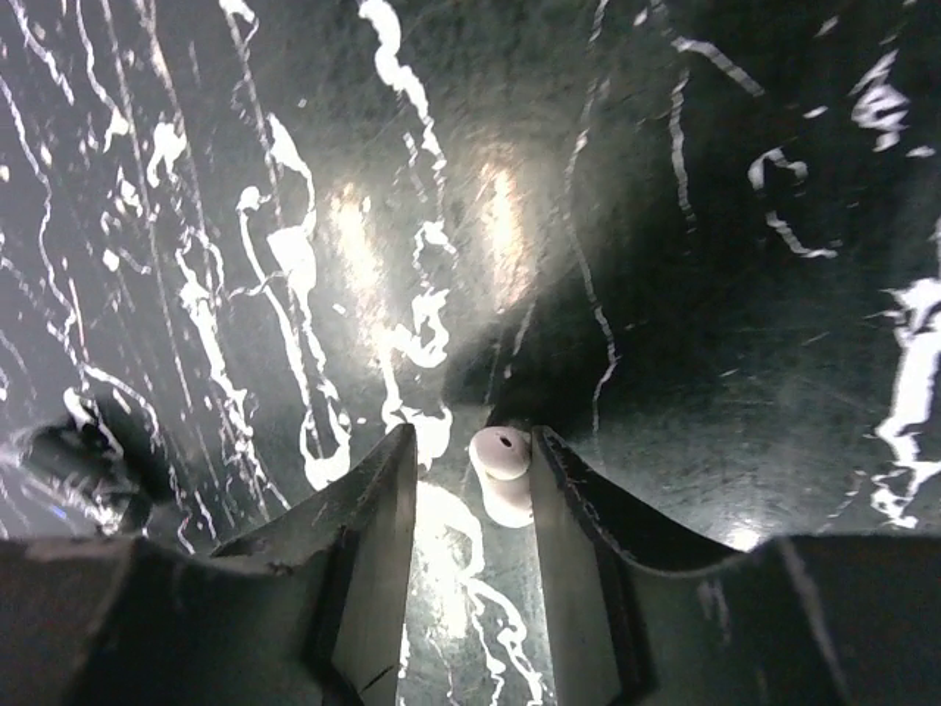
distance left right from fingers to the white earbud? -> For the fingers to line up with the white earbud, the hand should shift 0.7 cm right.
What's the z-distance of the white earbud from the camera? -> The camera is separated from the white earbud by 15.4 cm.
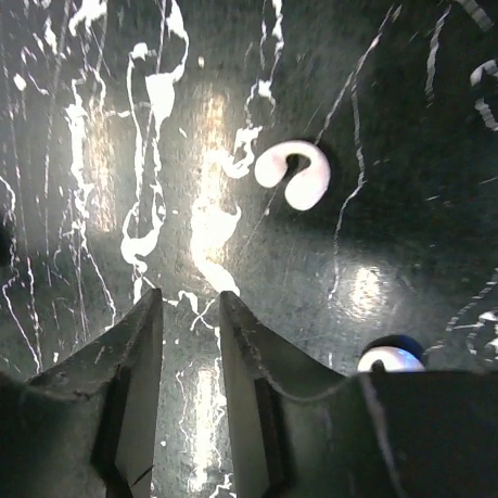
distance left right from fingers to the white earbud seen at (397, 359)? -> For the fingers to line up with the white earbud seen at (397, 359), the hand should shift 8.4 cm right.
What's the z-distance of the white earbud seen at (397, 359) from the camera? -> The camera is separated from the white earbud seen at (397, 359) by 16.9 cm.
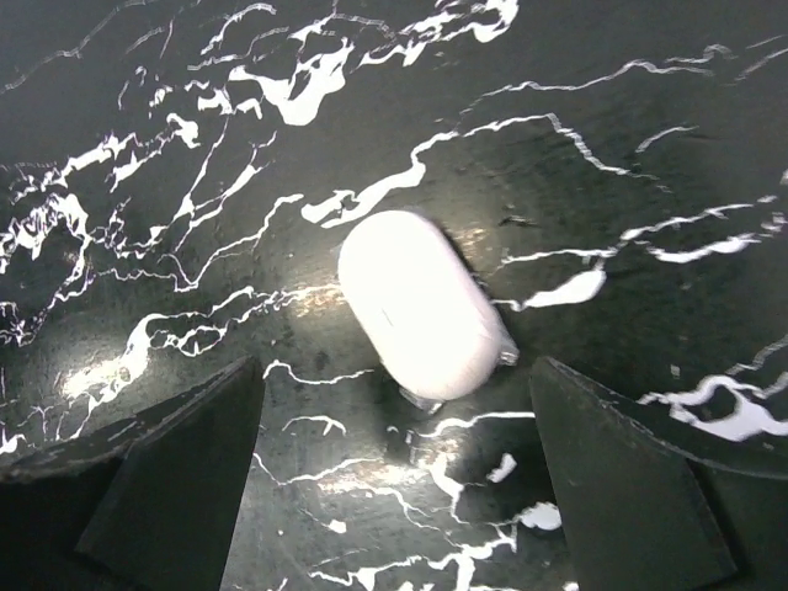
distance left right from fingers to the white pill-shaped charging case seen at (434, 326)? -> For the fingers to line up with the white pill-shaped charging case, the hand should shift 1.3 cm right.
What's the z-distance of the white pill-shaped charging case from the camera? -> The camera is separated from the white pill-shaped charging case by 15.4 cm.
